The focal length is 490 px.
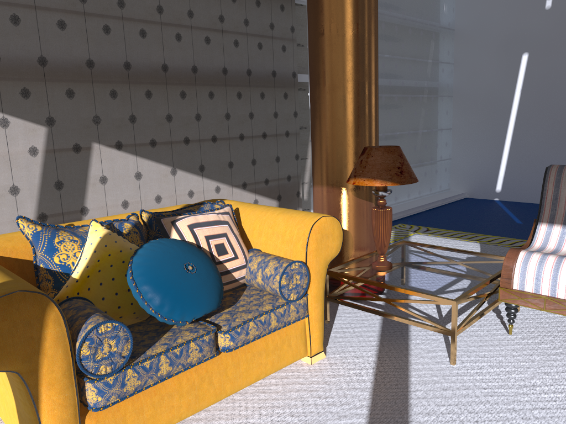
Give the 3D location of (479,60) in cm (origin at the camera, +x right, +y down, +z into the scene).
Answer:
(281, -238, 743)

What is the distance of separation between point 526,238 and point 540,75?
2932mm

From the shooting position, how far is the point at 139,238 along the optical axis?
97.8 inches

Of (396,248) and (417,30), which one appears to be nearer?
(417,30)

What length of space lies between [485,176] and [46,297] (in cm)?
717

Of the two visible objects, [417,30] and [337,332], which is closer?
[337,332]

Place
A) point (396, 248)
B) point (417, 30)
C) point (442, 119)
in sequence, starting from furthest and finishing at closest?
point (396, 248), point (442, 119), point (417, 30)

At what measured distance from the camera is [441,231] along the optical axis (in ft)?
18.7

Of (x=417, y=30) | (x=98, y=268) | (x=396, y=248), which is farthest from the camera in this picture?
(x=396, y=248)

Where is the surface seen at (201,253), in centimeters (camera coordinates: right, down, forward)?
(-44, 17, 236)

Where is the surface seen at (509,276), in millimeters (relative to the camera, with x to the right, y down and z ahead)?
(1266, 346, 2870)

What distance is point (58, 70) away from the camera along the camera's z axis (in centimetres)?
362

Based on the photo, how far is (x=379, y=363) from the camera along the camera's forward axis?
2689 millimetres

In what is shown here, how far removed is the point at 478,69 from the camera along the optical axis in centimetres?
746

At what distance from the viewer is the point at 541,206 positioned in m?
3.18

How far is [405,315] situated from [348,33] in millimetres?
1939

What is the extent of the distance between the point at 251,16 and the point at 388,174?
111 inches

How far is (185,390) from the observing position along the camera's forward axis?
2131mm

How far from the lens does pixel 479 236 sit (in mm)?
5388

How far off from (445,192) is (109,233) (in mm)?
6525

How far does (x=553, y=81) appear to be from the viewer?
22.3 feet

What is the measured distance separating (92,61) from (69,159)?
0.78 metres

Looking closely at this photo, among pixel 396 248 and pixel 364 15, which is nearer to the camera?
pixel 364 15
